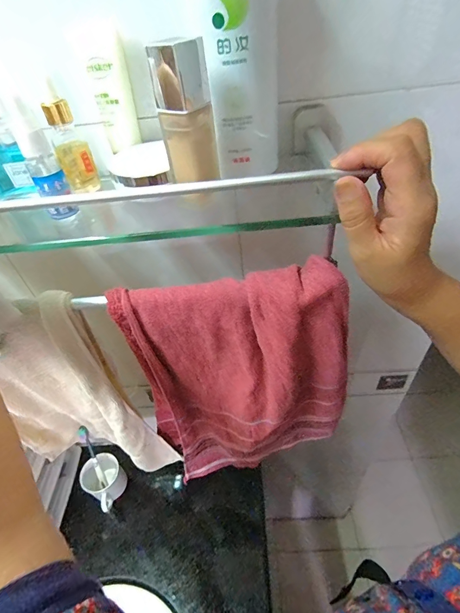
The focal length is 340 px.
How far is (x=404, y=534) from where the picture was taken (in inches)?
49.71

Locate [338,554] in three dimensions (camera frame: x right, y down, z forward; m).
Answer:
(0.403, 0.923, 1.258)

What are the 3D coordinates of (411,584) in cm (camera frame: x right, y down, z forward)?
(15.1, 23.1, 28.0)

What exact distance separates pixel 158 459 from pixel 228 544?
23.5 cm

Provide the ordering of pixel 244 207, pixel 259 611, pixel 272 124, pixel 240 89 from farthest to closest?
pixel 259 611, pixel 244 207, pixel 272 124, pixel 240 89

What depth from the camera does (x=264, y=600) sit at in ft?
1.934

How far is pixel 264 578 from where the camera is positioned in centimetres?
61.0

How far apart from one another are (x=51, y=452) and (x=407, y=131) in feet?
2.402

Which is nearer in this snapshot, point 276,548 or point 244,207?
point 244,207

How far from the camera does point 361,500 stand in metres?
1.319

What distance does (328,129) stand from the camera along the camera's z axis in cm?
33.3

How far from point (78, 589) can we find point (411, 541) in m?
1.515

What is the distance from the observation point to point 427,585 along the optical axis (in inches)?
10.56

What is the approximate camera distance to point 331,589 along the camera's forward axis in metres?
1.209

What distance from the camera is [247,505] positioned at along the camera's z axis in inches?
27.40

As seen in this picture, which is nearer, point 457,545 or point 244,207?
point 457,545

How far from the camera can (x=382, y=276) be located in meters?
0.252

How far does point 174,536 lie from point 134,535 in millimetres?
83

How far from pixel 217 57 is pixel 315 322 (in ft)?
0.744

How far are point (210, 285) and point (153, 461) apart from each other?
424 mm

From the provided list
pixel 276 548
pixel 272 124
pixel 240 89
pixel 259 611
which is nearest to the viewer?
pixel 240 89

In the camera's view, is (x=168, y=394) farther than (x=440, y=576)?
Yes

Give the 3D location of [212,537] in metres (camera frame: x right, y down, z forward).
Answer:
(-0.035, 0.458, 0.669)
